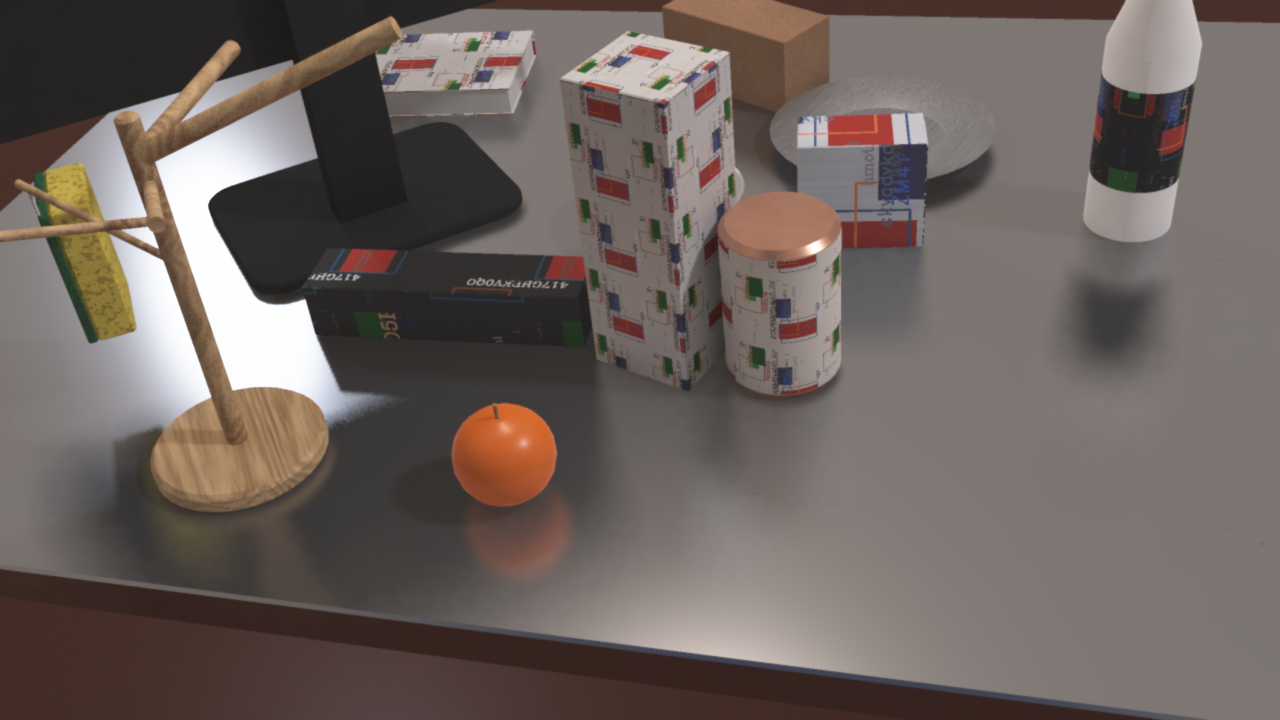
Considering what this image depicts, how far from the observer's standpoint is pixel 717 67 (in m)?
0.797

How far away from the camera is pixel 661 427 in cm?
86.0

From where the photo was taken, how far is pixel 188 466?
84.8 centimetres

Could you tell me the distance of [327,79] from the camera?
3.289 feet

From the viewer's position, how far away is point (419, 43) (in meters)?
1.284

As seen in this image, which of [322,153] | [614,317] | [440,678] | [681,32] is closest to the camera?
[614,317]

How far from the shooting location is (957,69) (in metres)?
1.204

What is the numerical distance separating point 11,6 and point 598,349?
44.1cm

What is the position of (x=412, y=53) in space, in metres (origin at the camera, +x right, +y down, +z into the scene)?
(-0.208, -0.280, 1.268)

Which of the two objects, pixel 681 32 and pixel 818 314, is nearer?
pixel 818 314

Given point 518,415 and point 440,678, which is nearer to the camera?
point 518,415

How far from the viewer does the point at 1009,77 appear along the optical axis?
1.185 m

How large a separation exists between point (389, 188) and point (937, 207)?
16.43 inches

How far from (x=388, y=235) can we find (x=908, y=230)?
38.6 cm

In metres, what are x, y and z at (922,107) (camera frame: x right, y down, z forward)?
(0.233, -0.208, 1.142)

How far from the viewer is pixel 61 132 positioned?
10.271ft

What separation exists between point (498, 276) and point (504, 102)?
31.9 centimetres
